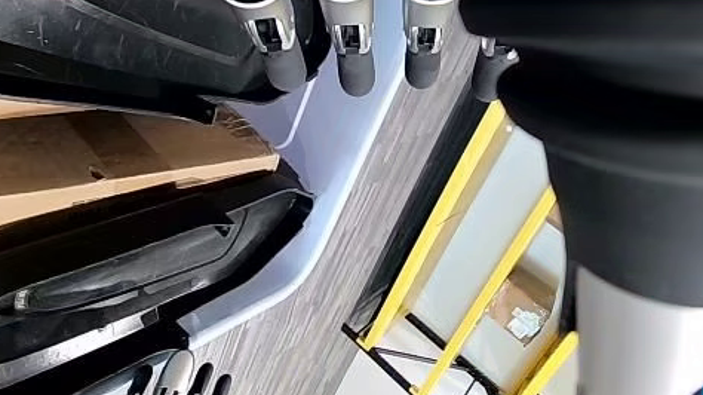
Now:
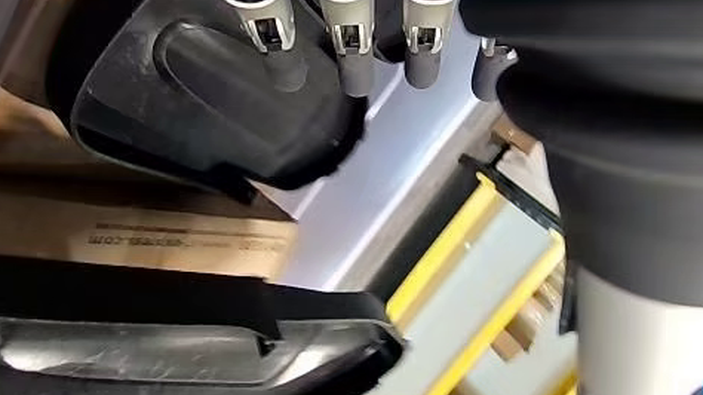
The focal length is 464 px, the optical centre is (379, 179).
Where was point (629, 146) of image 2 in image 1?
on the gripper
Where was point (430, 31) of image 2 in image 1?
on the gripper
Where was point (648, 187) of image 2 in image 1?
on the gripper
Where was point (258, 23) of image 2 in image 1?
on the gripper
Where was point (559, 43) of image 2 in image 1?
on the gripper
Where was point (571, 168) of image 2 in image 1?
on the gripper
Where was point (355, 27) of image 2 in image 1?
on the gripper
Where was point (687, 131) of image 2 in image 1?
on the gripper
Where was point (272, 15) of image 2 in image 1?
on the gripper
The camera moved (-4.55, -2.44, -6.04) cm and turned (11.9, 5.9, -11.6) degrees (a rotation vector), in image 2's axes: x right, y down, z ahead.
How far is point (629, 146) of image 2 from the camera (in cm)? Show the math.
In image 1: it moves with the camera, so can't triangulate
Depth ~ 5.5 cm
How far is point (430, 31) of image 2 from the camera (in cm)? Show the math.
In image 1: it moves with the camera, so can't triangulate
Depth ~ 15.7 cm
